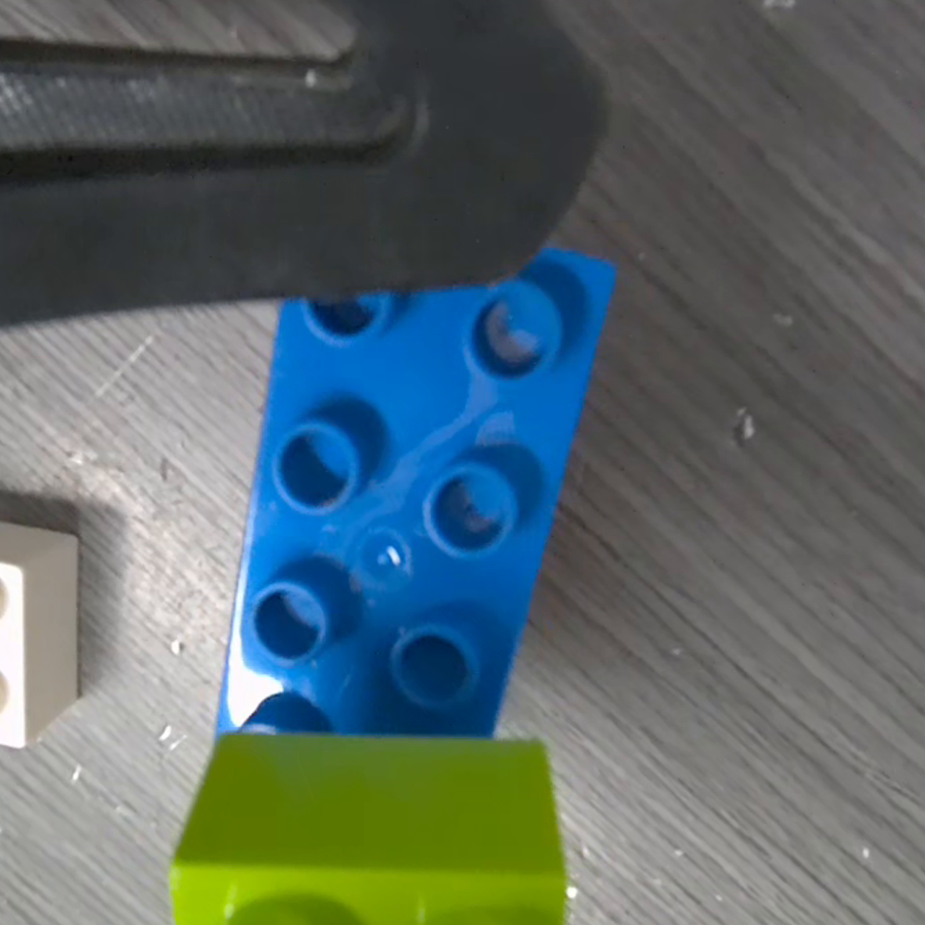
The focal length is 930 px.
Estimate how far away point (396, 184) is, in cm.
6.8
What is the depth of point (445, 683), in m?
0.09
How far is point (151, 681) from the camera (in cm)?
17.3
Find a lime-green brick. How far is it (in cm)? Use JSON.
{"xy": [364, 855], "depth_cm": 7.1}
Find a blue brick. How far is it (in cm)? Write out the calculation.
Position in the image: (429, 392)
Edges: (257, 469), (552, 515)
Apparent size = √((552 - 257)² + (515 - 469)²) = 299 px
True size ≈ 2.8 cm
Depth = focal length · true size / apparent size = 930 · 2.8 / 299 = 8.7 cm
